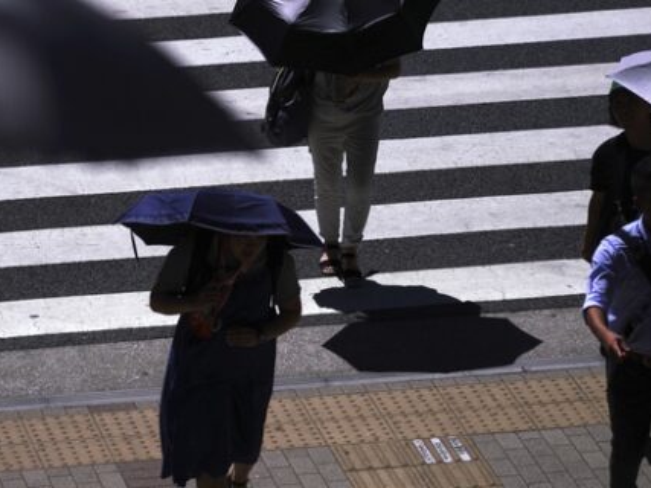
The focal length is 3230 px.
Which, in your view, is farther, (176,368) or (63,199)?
(63,199)

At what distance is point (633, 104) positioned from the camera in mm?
14631

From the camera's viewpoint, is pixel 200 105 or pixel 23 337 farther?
pixel 23 337

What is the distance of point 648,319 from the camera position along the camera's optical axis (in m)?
13.1

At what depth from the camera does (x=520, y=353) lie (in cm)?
1727

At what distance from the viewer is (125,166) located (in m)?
6.12

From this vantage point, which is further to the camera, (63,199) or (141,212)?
(63,199)

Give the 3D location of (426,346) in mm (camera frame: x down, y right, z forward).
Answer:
(553, 541, 17365)

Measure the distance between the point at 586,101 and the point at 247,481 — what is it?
8301mm

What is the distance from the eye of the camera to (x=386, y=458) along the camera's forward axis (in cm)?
1515

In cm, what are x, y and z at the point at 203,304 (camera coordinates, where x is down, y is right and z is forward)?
(24, -48, 1282)

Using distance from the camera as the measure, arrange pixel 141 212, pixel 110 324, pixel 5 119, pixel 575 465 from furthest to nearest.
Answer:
pixel 110 324 → pixel 575 465 → pixel 141 212 → pixel 5 119

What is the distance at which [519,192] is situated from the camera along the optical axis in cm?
2026

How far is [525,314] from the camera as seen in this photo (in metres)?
18.1

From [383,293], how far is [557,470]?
11.9ft

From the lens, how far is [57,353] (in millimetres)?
17329

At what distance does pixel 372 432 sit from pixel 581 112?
6518 millimetres

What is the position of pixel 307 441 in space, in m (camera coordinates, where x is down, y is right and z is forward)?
(0.94, -0.09, 15.39)

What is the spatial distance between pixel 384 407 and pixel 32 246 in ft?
12.5

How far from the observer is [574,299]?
60.2ft

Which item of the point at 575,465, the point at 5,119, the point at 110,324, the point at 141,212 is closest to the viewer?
the point at 5,119

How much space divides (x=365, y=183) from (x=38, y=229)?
222 cm

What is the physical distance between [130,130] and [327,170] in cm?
1208
